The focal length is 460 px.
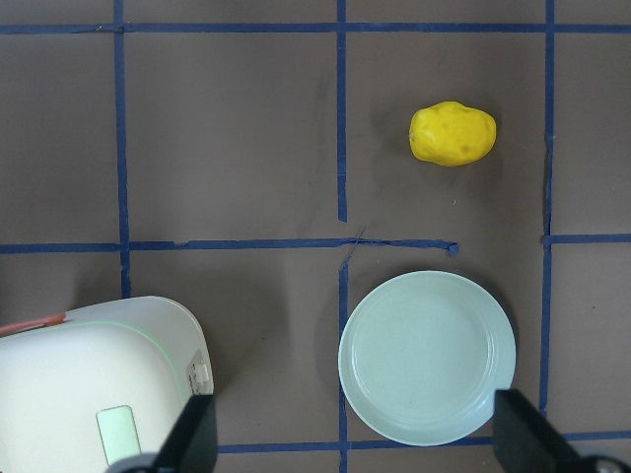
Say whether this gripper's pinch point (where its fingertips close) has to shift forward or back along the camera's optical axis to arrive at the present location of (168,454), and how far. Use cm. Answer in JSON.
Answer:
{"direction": "back", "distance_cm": 4.8}

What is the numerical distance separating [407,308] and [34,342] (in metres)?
0.35

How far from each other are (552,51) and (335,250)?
12.91 inches

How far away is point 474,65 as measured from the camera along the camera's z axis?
1.651 feet

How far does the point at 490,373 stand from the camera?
512 mm

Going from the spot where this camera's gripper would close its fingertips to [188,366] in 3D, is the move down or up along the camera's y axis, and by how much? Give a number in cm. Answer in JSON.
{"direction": "down", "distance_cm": 5.6}

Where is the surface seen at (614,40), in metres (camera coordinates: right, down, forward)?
(0.329, -0.216, 0.507)

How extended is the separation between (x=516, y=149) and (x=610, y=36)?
0.17 meters

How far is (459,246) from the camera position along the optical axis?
0.52 meters

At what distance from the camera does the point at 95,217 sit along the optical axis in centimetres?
50.2

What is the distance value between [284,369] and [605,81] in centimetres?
48.7

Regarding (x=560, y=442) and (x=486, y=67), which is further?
(x=486, y=67)

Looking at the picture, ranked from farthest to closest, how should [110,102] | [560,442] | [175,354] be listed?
[110,102]
[175,354]
[560,442]

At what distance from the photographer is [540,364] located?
1.730ft

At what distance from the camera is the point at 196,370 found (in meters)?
0.42

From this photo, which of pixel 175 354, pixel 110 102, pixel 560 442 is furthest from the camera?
pixel 110 102

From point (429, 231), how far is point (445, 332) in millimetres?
115

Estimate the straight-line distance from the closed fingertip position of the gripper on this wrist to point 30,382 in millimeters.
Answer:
280

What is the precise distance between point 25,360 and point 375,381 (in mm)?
337

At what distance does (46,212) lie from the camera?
19.67 inches

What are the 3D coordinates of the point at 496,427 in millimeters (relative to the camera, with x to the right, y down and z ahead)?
(56, 62, 145)

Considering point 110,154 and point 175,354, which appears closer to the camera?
point 175,354

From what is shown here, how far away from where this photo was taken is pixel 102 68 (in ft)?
1.61

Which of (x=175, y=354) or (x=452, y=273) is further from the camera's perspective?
(x=452, y=273)

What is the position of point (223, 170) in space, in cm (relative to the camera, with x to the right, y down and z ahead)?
(-10.8, -6.9, 50.2)

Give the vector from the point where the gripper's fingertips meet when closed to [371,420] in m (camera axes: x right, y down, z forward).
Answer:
(0.044, 0.146, 0.342)

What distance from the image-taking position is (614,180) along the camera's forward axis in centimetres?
51.7
